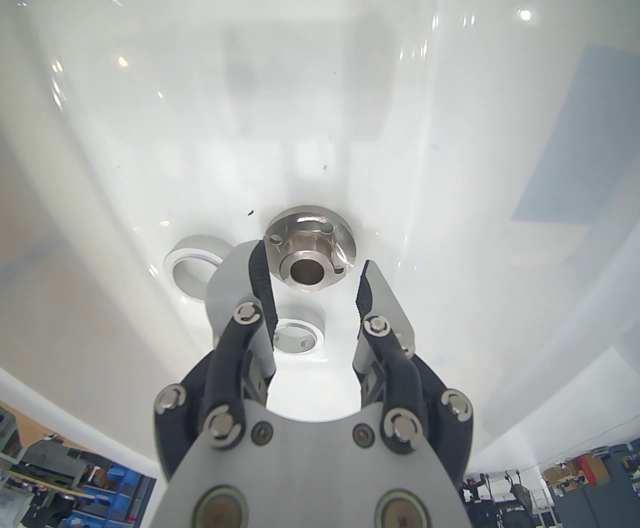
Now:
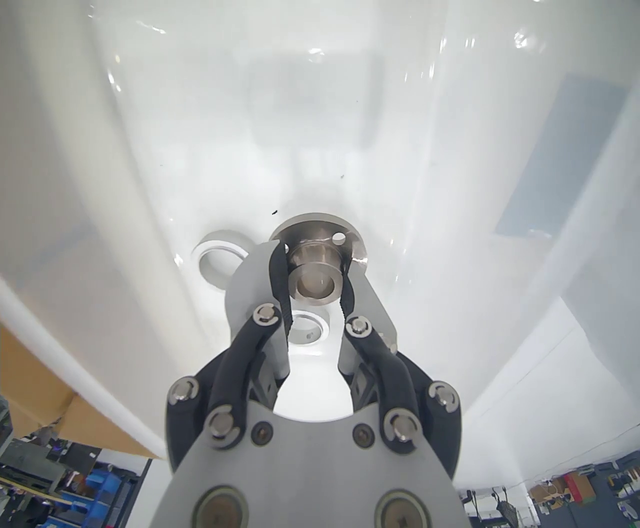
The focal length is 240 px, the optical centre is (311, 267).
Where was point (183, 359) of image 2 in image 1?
[177, 369]
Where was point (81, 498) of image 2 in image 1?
[104, 491]
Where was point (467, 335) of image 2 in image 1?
[478, 337]
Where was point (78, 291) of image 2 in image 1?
[49, 310]
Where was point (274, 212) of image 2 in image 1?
[250, 212]
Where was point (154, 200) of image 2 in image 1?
[118, 206]
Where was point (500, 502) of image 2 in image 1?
[513, 485]
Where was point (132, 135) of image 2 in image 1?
[83, 135]
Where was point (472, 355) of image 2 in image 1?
[484, 357]
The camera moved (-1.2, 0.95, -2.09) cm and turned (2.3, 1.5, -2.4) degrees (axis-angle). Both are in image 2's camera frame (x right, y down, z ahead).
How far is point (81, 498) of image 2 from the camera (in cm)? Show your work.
Match in image 1: (104, 491)
Lens distortion: too large to triangulate
Depth ≈ 314.6 cm
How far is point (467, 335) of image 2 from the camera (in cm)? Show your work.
Match in image 1: (478, 337)
Lens distortion: small
With the camera's turn undone = (478, 337) rotated by (-2.3, -1.5, 2.4) degrees = (468, 353)
Shift in y = 353 - 335 = 18 px
Pixels from centre = 353 - 267 = 86 px
Depth = (focal length · move down - pixels from centre · move ahead) / shift = (240 · 0.95 - 86 · (-2.09)) / 18 = (228 - (-179.74)) / 18 = 407.74 / 18 = 22.7 cm
